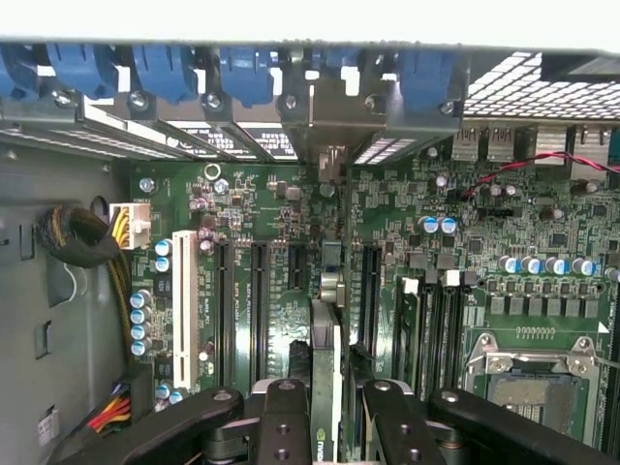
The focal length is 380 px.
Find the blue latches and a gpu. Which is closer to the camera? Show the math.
Blue latches: at (247, 73), depth ≈ 8.8 cm
Gpu: at (326, 363), depth ≈ 13.8 cm
Depths: 8.8 < 13.8
Closer to the camera: blue latches
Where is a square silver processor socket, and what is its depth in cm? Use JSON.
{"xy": [531, 383], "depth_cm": 21.5}
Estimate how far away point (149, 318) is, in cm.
21.6
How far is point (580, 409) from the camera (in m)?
0.217
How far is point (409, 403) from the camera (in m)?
0.097
